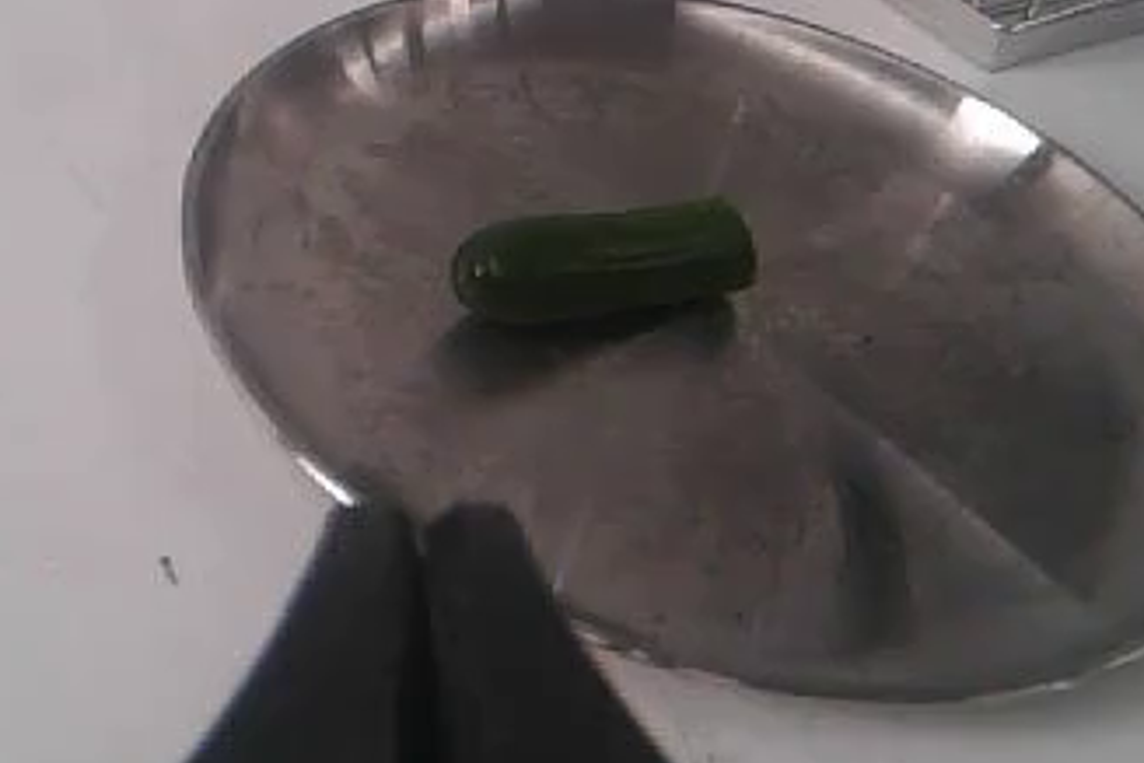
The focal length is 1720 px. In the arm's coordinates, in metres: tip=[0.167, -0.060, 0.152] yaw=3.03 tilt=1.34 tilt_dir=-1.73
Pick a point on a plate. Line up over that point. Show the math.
Plate: at (956, 460)
Spot straight below the gripper: below the image
Error right in the image ≈ 0.155 m
Error up in the image ≈ 0.204 m
Image right, in the arm's axes = (cos(yaw), sin(yaw)) = (cos(3.03), sin(3.03)) = (-0.994, 0.111)
Image up, in the arm's axes = (-sin(yaw), cos(yaw)) = (-0.111, -0.994)
Move = error right · image right + error up · image up = 0.155 · (-0.994, 0.111) + 0.204 · (-0.111, -0.994) = (-0.177, -0.186) m
Target = tip + move = (0.167, -0.060) + (-0.177, -0.186) = (-0.010, -0.246) m
Distance to move = √((-0.177)² + (-0.186)²) = 0.257 m
Lined up already (within 0.02 m)? 0.257 ≥ 0.02, so no
